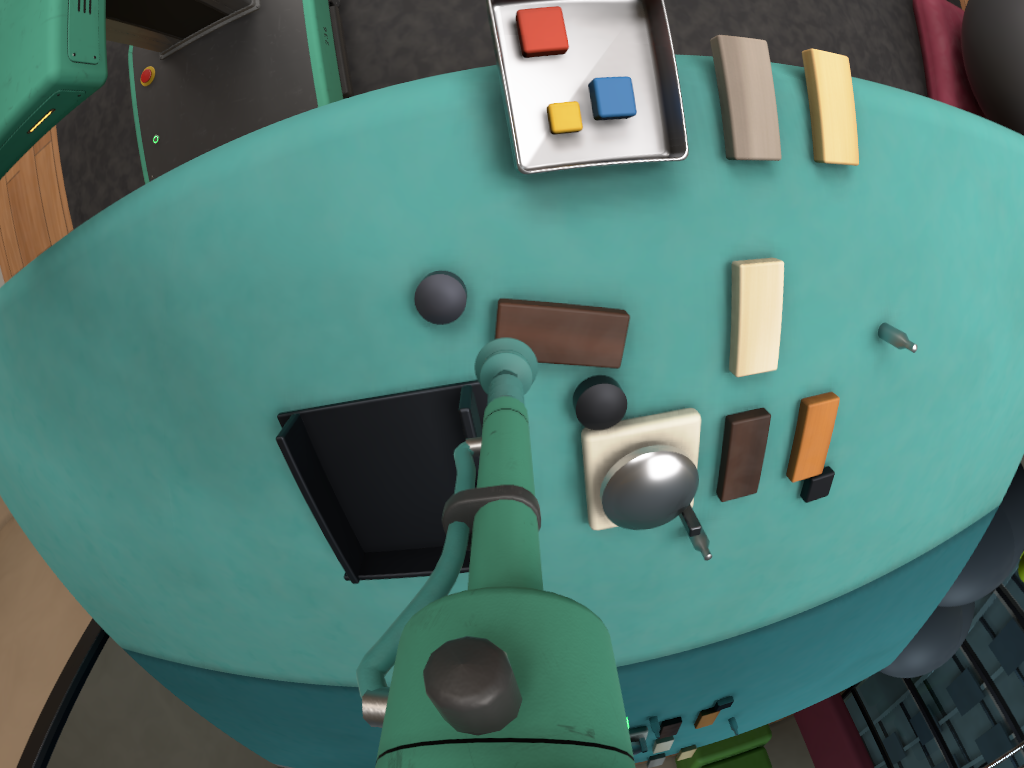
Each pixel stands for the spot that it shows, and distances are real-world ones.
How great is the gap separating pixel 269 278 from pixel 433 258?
0.149 meters

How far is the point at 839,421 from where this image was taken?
0.440m

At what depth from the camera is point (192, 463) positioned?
42.6 centimetres

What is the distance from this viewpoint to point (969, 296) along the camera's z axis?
37.0 centimetres

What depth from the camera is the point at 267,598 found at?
536mm

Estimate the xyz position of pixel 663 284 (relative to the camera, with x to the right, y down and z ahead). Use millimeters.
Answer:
(131, -86, 362)

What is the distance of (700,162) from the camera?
315mm

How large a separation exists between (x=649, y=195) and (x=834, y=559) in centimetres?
66.5

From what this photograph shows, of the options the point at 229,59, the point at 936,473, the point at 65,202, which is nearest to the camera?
the point at 936,473

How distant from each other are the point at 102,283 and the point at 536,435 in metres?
0.498

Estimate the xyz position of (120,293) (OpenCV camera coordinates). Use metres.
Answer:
(-0.410, -0.095, 0.332)

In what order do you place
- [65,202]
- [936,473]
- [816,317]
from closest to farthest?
[816,317] < [936,473] < [65,202]

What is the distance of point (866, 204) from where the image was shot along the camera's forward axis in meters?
0.326

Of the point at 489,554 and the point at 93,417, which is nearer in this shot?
the point at 489,554

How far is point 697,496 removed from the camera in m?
0.472

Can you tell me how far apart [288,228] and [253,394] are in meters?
0.170

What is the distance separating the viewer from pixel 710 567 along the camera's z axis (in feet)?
1.754

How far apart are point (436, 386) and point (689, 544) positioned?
373 millimetres

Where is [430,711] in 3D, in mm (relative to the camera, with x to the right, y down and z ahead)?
(-12, 48, 52)

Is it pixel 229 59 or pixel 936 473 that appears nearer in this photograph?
pixel 936 473

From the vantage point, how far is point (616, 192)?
327 millimetres

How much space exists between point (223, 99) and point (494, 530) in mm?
1002
